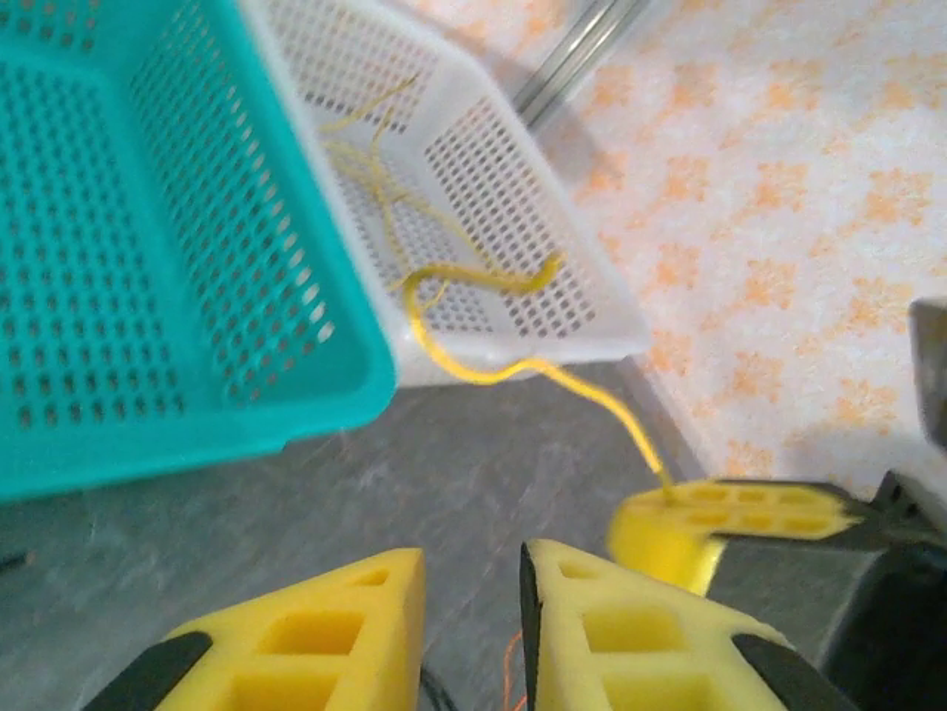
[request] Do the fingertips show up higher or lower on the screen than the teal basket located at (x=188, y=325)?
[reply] lower
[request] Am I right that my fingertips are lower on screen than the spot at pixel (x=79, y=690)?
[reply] no
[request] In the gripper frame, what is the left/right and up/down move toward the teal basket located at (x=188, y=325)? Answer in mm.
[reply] left by 155; down by 49
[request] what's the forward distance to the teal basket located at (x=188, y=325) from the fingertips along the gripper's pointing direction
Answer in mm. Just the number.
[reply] 218
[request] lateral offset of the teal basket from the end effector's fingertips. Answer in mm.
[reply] left by 155
